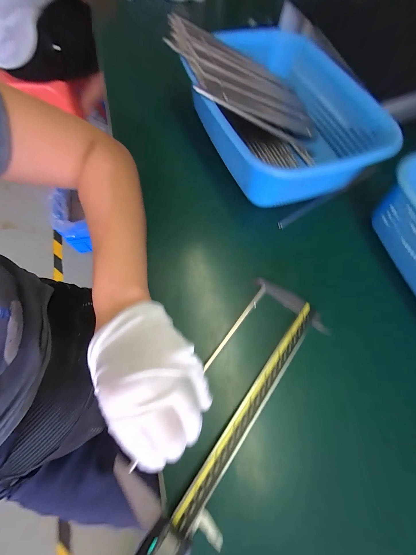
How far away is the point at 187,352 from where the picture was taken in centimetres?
17.5

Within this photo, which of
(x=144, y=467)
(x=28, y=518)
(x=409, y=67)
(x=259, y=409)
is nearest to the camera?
(x=144, y=467)

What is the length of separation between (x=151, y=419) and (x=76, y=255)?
1080 mm

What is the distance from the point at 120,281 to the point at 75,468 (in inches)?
12.97

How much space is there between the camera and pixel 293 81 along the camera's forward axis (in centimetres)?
34.1

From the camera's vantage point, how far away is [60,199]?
34.22 inches

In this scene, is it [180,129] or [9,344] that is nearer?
[9,344]

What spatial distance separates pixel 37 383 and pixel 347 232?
496 mm

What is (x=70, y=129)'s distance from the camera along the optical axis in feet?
0.663

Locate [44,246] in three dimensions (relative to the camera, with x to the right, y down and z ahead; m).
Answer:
(-0.742, -0.142, 0.983)

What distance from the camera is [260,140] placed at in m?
0.316

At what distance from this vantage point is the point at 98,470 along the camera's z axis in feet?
1.074

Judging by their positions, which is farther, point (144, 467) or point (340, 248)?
point (340, 248)

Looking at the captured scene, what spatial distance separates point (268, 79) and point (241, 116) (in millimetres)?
115

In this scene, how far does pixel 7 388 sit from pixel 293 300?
0.327 meters

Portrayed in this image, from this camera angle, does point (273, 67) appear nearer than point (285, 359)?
No

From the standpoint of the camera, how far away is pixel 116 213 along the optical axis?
0.720 ft

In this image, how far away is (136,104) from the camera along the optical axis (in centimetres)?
37.2

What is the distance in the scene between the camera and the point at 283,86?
34.1 centimetres

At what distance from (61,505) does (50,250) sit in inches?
37.45

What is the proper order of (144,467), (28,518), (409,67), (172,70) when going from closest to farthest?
(144,467), (172,70), (28,518), (409,67)

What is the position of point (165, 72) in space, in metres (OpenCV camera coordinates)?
(-0.059, -0.288, 0.304)

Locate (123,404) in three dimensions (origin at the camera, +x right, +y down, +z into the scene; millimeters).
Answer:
(-57, 85, 146)
